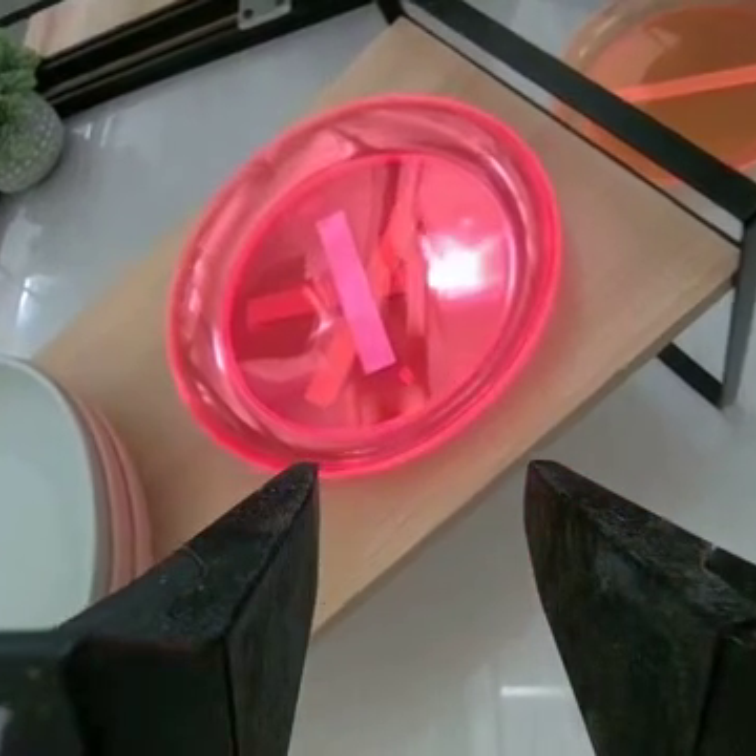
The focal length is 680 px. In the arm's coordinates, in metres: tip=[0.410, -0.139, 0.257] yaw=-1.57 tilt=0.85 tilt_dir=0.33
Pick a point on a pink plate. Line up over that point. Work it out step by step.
Pink plate: at (366, 284)
Going straight down, the gripper lands at: (574, 638)
Offset right in the picture ~ -0.050 m
Offset up in the picture ~ 0.119 m
Picture right, in the arm's axes = (cos(yaw), sin(yaw)) = (cos(-1.57), sin(-1.57)) = (0.001, -1.000)
Picture up, in the arm's axes = (-sin(yaw), cos(yaw)) = (1.000, 0.001)
Move = offset right * picture right + offset up * picture up = -0.050 * (0.001, -1.000) + 0.119 * (1.000, 0.001) = (0.119, 0.050) m
Goal = tip + move = (0.410, -0.139) + (0.119, 0.050) = (0.529, -0.089) m
Length of the move = sqrt(0.119**2 + 0.050**2) = 0.129 m
Lined up to begin with (within 0.02 m)? 0.129 >= 0.02, so no
